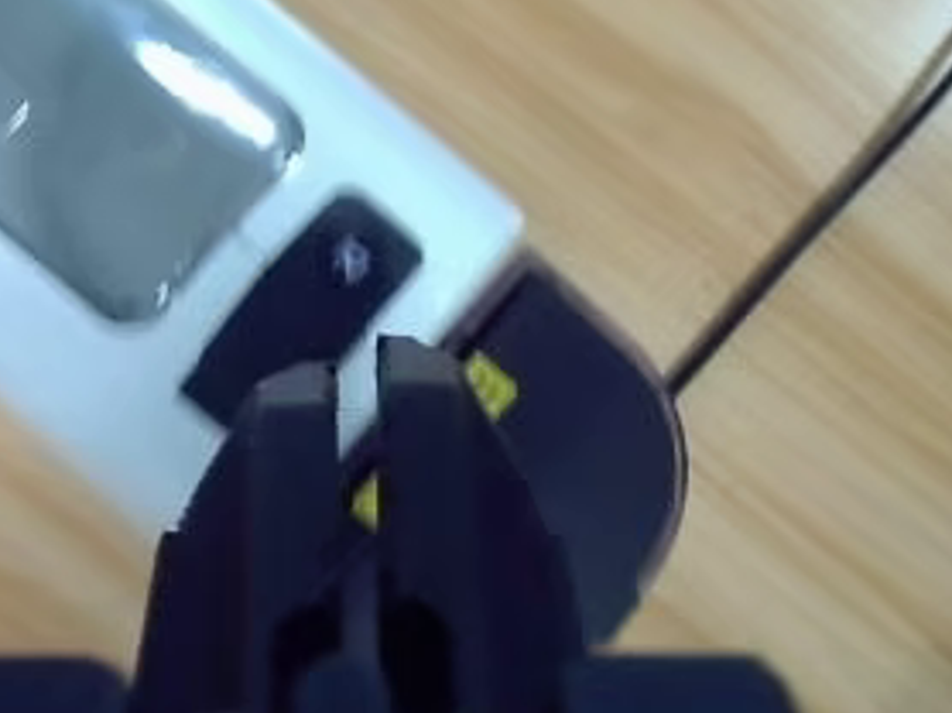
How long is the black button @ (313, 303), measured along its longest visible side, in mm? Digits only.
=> 46
